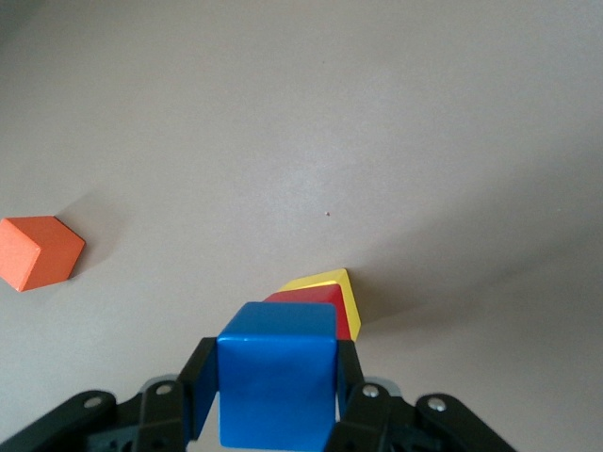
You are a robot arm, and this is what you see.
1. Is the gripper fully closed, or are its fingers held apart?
Held apart, around a block
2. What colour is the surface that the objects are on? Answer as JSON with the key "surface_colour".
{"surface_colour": "grey"}
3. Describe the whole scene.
A black gripper at the bottom of the view has a blue block between its fingers, with a red block and a yellow block partly visible just behind it. An orange block sits by itself on the left. The rest of the plain grey surface is mostly empty, with soft shadows falling across it.
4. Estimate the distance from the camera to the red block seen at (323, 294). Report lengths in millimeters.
229 mm
